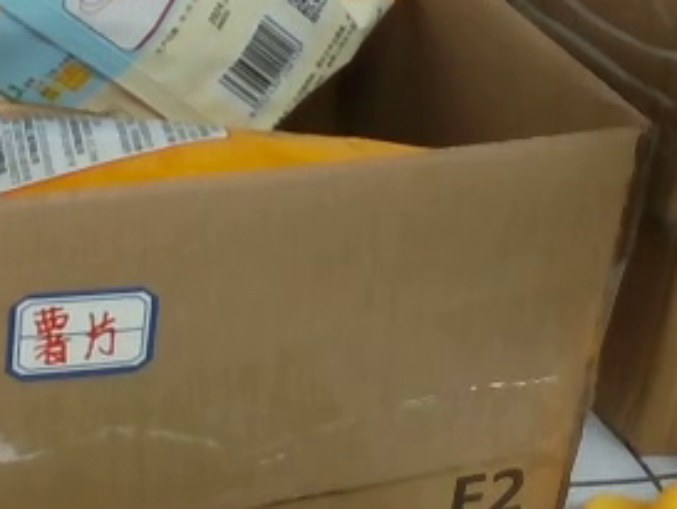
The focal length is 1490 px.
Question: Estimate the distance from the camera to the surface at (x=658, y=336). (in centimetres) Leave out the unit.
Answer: 50.8

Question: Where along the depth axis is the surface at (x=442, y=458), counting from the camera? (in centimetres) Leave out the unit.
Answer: 45.3

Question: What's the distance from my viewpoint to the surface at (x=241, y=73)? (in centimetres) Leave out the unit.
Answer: 49.1

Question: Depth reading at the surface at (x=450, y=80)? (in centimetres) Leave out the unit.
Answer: 52.2

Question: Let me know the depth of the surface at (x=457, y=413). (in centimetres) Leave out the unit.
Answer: 44.5

